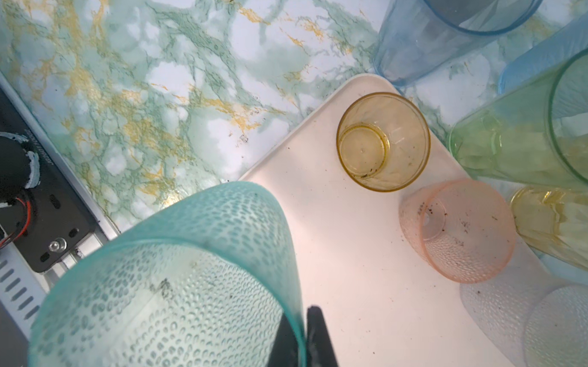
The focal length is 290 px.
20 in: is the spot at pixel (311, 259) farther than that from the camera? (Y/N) N
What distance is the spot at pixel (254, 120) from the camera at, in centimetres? 30.3 cm
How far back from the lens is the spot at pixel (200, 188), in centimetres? 30.4 cm
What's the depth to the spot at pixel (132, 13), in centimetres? 30.2 cm
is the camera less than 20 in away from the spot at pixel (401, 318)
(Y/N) Y
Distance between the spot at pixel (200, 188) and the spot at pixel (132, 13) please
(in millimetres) 195 mm
